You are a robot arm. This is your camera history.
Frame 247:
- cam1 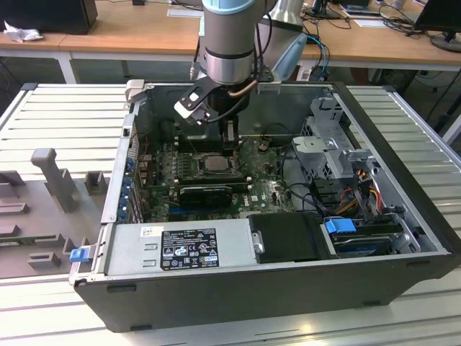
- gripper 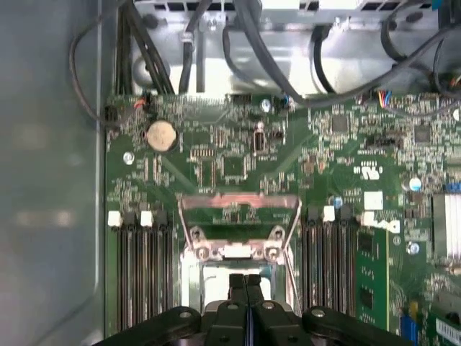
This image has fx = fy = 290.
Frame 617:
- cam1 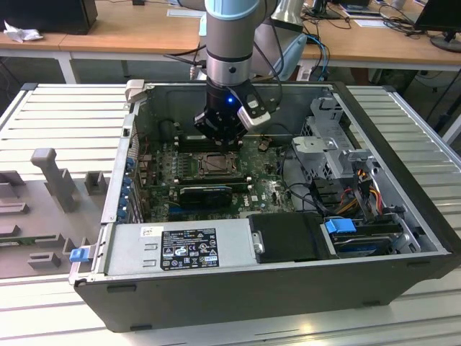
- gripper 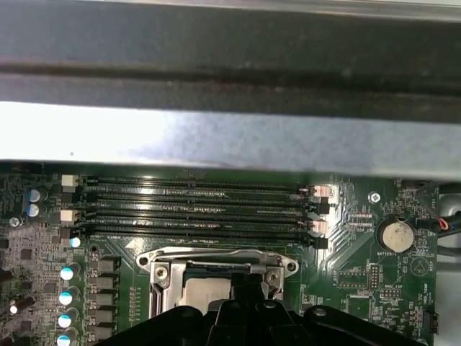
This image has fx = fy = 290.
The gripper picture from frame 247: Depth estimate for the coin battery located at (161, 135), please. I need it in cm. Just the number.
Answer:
19.1
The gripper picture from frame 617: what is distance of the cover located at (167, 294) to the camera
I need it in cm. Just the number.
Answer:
17.5
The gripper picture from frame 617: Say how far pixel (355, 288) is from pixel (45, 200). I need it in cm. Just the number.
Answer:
20.6
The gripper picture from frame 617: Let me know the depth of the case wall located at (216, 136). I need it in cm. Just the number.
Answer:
3.4
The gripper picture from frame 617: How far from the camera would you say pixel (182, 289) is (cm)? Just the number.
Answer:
17.5
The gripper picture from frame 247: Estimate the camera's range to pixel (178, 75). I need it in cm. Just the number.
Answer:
21.5
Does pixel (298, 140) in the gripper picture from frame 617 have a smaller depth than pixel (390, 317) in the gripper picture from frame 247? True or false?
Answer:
true
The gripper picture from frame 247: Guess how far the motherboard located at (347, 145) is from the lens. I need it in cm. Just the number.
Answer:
19.7
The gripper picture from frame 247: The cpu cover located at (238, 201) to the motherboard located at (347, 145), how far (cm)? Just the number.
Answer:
8.5
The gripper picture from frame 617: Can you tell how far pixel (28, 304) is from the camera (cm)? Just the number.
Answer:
17.6
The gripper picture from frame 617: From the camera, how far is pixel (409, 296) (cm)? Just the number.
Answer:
18.4
